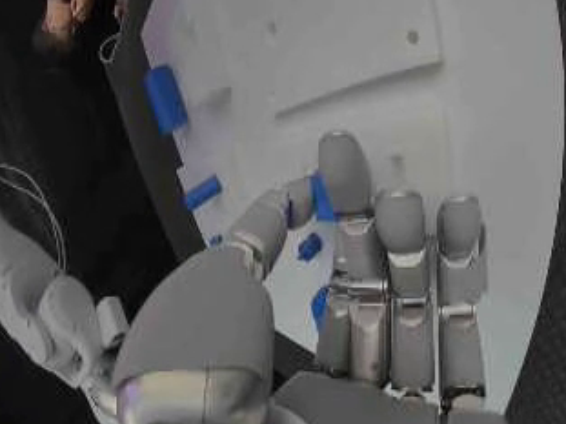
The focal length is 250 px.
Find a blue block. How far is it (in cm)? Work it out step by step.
Position in the image: (162, 88)
Endpoints: (155, 67), (175, 128)
Span in the image = √((175 - 155)² + (128 - 67)²) = 64 px
Actual span ≈ 6.0 cm
Depth = focal length × actual span / span in the image = 250 × 6.0 / 64 = 23.4 cm
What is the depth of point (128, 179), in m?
0.53
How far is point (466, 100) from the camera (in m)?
0.09
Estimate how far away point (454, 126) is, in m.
0.10
